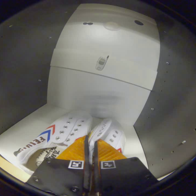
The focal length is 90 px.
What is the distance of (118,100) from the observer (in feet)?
0.859

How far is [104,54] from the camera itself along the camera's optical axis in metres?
0.225

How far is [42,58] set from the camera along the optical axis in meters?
0.196

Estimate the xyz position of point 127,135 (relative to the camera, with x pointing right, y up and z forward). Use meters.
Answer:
(0.086, -0.123, 0.230)

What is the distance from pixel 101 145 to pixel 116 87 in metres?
0.184

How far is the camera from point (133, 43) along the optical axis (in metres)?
0.205

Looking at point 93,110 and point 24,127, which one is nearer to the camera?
point 24,127

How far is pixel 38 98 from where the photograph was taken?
23.7 cm

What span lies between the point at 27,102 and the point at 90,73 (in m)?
0.202

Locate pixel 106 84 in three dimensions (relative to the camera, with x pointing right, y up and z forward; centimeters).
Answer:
(2.4, 4.3, 25.1)

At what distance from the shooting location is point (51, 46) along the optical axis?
20.4cm

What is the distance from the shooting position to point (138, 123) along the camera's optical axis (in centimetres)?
25.6

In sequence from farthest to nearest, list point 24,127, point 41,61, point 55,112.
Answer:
point 55,112, point 41,61, point 24,127

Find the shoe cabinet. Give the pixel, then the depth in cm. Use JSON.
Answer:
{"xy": [103, 92], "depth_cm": 25.9}

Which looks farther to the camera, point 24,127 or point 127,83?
point 127,83

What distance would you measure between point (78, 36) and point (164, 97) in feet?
1.010

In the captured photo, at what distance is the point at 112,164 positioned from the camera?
0.059 metres

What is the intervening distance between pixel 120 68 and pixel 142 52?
10.2cm
